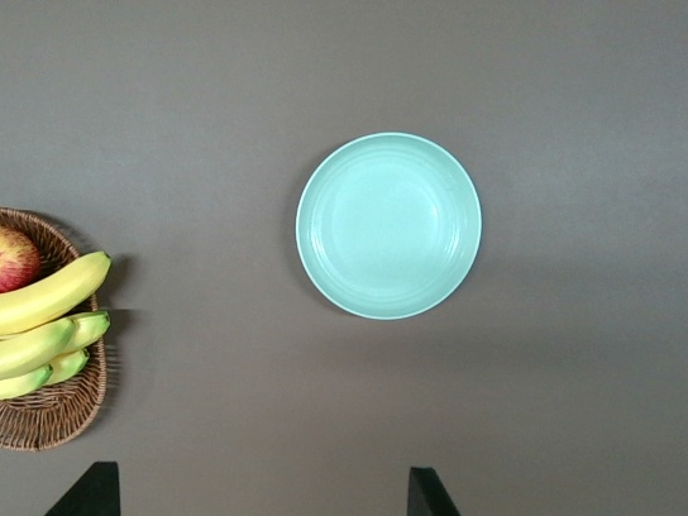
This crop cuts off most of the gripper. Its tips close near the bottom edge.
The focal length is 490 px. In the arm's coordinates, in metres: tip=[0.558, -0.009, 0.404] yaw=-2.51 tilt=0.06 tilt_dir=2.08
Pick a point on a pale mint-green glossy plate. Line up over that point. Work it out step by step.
Pale mint-green glossy plate: pixel (388, 209)
Going straight down, the gripper lands at: (289, 311)
Error right in the picture: about 0.112 m
Error up in the picture: about 0.113 m
Picture right, in the arm's axes = (cos(yaw), sin(yaw)) = (cos(-2.51), sin(-2.51)) = (-0.807, -0.590)
Picture up, in the arm's axes = (-sin(yaw), cos(yaw)) = (0.590, -0.807)
Move = error right * picture right + error up * picture up = 0.112 * (-0.807, -0.590) + 0.113 * (0.590, -0.807) = (-0.024, -0.157) m
New position = tip + move = (0.558, -0.009) + (-0.024, -0.157) = (0.534, -0.166) m
Length of the move = sqrt((-0.024)^2 + (-0.157)^2) = 0.159 m
Already lined up (within 0.02 m)? 0.159 >= 0.02, so no
